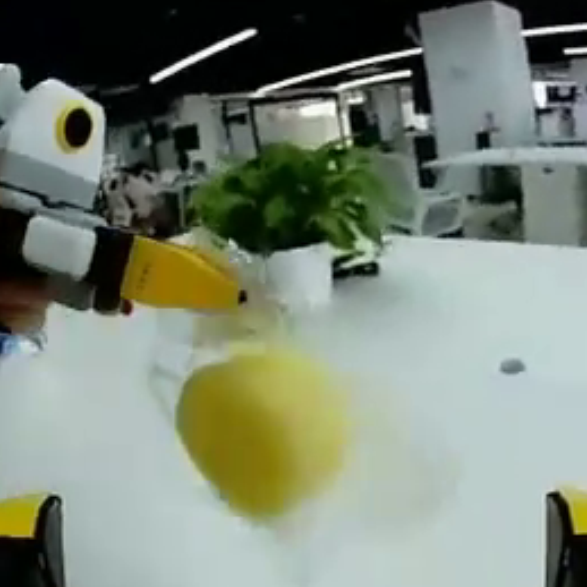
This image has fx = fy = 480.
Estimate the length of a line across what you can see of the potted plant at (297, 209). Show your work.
Real size ≈ 27.3 cm
Endpoints: (256, 252), (357, 148)
Apparent size = √((357 - 256)² + (252 - 148)²) = 145 px
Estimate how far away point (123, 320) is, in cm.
106.0
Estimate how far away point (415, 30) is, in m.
5.23
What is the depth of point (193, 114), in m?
5.65
